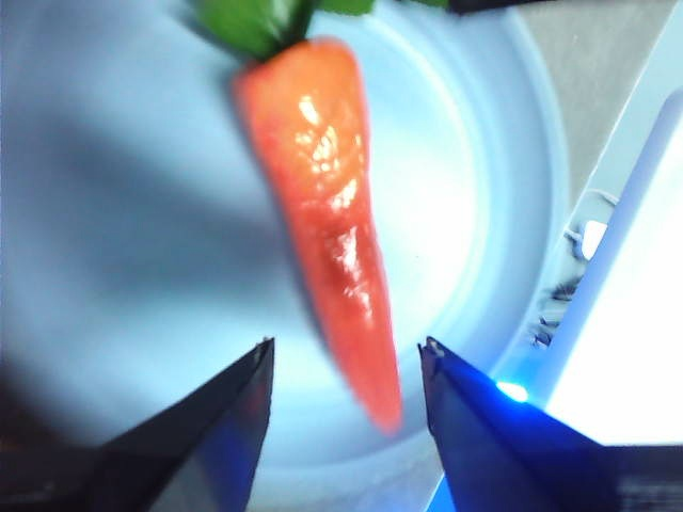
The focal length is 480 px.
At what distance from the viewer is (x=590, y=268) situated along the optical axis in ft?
0.951

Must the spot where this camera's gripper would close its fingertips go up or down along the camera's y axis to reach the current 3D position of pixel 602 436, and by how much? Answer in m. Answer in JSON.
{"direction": "down", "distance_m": 0.078}

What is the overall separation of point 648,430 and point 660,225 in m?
0.125

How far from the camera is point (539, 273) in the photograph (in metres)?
0.274

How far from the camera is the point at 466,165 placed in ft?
0.842

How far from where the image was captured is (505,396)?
85mm

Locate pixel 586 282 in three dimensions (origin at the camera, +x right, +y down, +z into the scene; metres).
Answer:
(0.140, 0.015, 0.288)

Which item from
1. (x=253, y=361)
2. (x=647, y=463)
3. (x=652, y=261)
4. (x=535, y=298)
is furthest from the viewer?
(x=652, y=261)

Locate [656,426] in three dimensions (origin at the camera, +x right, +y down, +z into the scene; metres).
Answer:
(0.186, 0.103, 0.294)

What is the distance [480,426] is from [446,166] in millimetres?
191

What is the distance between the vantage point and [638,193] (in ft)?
0.978

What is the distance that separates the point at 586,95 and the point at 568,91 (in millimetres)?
13

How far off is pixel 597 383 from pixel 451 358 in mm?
223

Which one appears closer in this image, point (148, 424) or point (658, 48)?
point (148, 424)

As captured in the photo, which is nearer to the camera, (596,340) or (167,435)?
(167,435)

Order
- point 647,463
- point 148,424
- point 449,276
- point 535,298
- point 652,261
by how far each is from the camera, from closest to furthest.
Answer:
point 647,463 → point 148,424 → point 449,276 → point 535,298 → point 652,261

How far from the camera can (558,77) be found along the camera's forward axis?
0.940 ft

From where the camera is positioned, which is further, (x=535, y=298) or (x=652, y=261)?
(x=652, y=261)

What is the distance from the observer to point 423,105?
0.811ft

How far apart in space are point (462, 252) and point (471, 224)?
0.016m

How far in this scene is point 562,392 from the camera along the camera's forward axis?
0.915 ft

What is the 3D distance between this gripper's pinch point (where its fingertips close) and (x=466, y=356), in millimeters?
141

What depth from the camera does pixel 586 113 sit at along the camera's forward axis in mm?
291

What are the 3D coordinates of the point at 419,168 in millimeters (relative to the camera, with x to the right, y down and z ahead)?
(35, -45, 245)

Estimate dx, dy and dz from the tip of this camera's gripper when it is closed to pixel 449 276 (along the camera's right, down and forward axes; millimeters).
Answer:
(52, -16, 117)

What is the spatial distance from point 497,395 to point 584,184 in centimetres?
24.1

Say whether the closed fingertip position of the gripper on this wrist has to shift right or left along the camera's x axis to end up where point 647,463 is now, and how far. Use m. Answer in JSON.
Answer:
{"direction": "right", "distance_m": 0.034}
